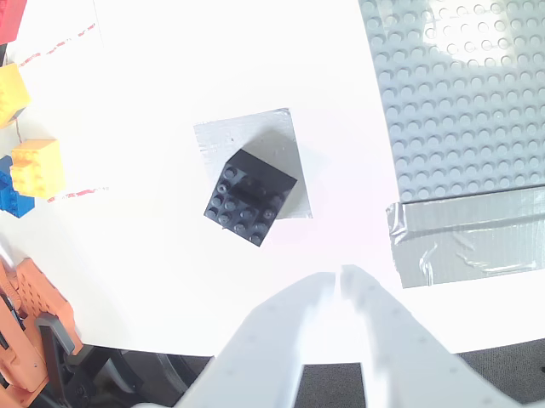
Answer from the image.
Which has the lower depth value, the black brick at (x=249, y=197) or the point at (x=116, y=332)? -> the black brick at (x=249, y=197)
In the actual world, the point at (x=169, y=51) is how far from the black brick at (x=249, y=197)? (Unit: millimeters) -> approx. 85 millimeters
I need to know which of the point at (x=169, y=51) and the point at (x=13, y=285) is farther from the camera. -> the point at (x=13, y=285)
Please tell me the depth of the point at (x=90, y=68) as seen from the camera. (Unit: millimeters) -> approx. 232 millimeters
How much farther off is the point at (x=40, y=252) than the point at (x=96, y=71)? (Unit: millimeters) -> approx. 72 millimeters
In this picture, how far from the camera is the point at (x=371, y=260)? (Unit: millimeters) -> approx. 236 millimeters
